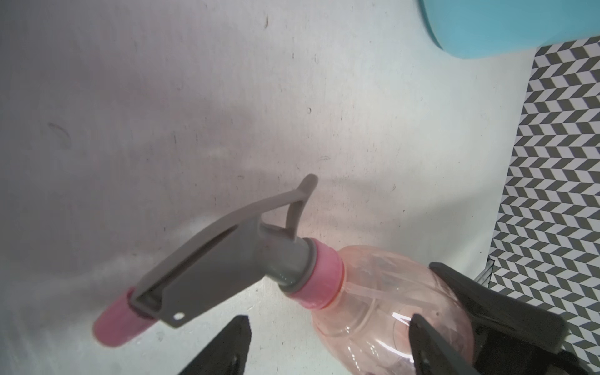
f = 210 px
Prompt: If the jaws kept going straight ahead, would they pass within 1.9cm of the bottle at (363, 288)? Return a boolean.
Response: False

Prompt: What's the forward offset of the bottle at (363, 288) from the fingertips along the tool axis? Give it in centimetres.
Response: Around 2.4cm

